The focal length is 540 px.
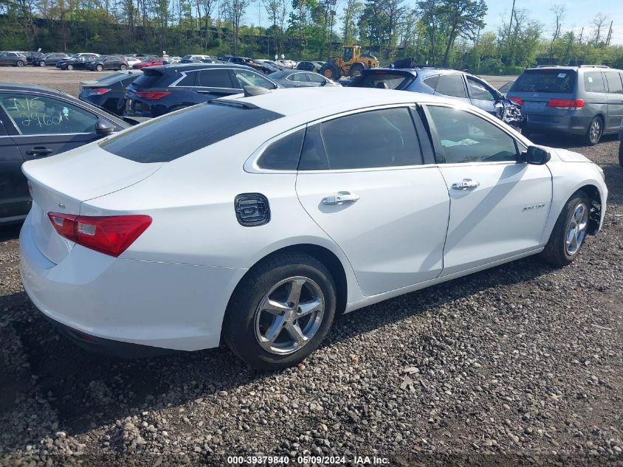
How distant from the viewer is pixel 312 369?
3.26 meters

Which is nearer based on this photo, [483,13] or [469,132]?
[469,132]

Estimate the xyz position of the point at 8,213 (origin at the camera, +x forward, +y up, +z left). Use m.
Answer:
(4.92, 0.18, 2.78)

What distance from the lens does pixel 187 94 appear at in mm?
10228

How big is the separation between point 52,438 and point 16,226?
3718mm

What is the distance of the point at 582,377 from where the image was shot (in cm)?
324

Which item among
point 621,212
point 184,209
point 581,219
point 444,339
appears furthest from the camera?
point 621,212

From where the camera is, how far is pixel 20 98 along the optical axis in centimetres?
513

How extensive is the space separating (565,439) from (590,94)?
10834mm

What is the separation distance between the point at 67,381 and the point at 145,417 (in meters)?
0.58

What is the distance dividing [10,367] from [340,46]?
77328 millimetres

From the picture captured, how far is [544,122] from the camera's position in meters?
11.5

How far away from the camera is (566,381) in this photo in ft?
10.5

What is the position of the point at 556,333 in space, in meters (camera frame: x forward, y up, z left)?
(3.76, -0.70, -1.72)

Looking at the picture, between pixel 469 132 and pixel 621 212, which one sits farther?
pixel 621 212

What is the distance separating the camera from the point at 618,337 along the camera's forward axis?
3.72 metres

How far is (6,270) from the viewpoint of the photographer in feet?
14.6

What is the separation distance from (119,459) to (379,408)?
1329 millimetres

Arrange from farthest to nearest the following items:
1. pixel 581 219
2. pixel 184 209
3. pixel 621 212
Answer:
pixel 621 212 → pixel 581 219 → pixel 184 209

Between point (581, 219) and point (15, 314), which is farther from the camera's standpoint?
point (581, 219)

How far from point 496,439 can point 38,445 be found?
7.28 ft

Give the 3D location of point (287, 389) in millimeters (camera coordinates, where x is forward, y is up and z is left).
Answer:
(3057, -888, 137)

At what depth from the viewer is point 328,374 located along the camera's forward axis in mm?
3213
